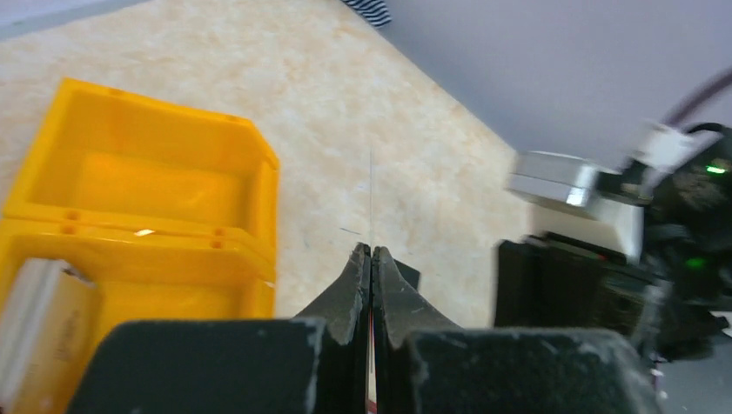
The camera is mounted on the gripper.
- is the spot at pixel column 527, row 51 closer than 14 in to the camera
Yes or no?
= no
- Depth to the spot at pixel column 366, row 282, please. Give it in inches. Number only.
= 4.2
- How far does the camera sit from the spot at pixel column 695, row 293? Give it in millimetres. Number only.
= 268
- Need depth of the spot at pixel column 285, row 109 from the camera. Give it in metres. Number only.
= 0.473
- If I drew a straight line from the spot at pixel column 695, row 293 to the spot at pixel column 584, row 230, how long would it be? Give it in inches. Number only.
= 5.6
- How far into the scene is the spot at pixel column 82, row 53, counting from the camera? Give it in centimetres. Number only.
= 38.6
